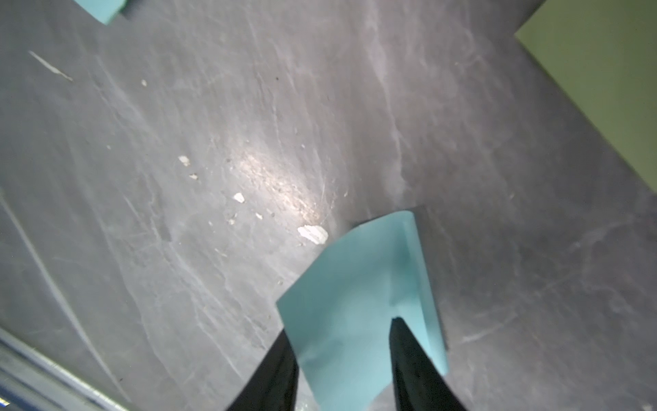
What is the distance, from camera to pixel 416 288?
104mm

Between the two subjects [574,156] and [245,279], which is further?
[245,279]

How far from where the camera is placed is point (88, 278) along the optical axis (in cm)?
12.8

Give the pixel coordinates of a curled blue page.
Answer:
(358,307)

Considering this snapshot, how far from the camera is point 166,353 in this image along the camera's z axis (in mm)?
139

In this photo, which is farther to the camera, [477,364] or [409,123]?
[477,364]

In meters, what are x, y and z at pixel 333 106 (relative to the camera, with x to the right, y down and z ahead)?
(-0.002, -0.033, 0.086)

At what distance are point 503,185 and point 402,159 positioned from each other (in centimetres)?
3.9

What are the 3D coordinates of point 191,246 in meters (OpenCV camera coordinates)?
(-0.073, 0.021, 0.113)

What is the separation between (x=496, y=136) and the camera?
0.08 metres

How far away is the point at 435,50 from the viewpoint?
7.7 cm

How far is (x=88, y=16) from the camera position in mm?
87

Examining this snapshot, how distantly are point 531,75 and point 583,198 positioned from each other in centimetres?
4.8

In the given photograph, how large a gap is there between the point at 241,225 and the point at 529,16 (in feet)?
0.41

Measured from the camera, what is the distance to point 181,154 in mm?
99

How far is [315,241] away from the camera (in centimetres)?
10.4

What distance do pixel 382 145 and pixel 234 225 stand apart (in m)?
0.07

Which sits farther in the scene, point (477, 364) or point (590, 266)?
point (477, 364)
